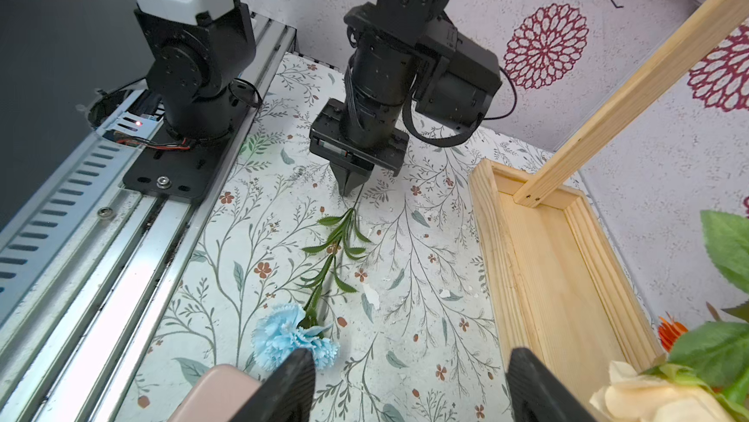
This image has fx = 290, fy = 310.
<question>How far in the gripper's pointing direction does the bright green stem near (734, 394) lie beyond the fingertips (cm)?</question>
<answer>2.4 cm</answer>
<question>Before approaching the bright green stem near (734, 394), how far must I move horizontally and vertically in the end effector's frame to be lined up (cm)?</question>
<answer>right by 15.5 cm and down by 5.2 cm</answer>
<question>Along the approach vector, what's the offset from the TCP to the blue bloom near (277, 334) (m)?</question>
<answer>0.104 m</answer>
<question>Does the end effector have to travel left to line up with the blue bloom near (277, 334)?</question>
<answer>yep</answer>
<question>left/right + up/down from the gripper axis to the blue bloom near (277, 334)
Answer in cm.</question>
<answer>left by 11.1 cm and down by 11.0 cm</answer>
